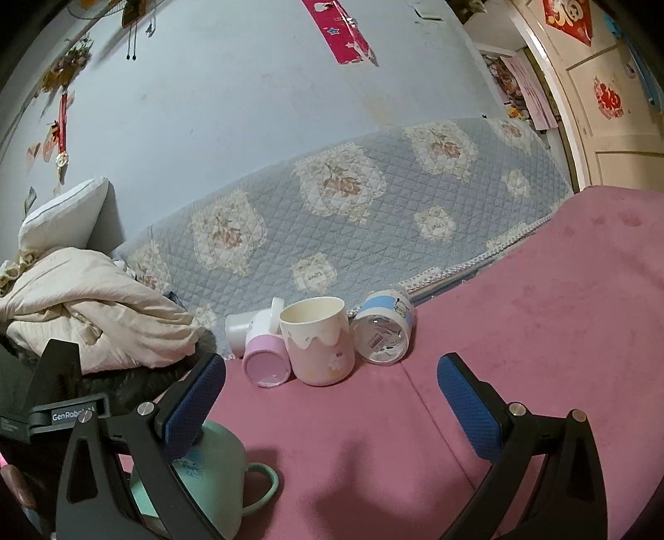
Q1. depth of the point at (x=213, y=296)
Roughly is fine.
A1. The point at (x=213, y=296) sits about 0.56 meters away.

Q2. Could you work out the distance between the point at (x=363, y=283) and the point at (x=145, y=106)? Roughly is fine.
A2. approx 0.90 meters

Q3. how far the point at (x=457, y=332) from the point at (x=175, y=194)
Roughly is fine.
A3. About 0.76 meters, straight-line.

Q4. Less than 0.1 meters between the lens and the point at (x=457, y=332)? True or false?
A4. False

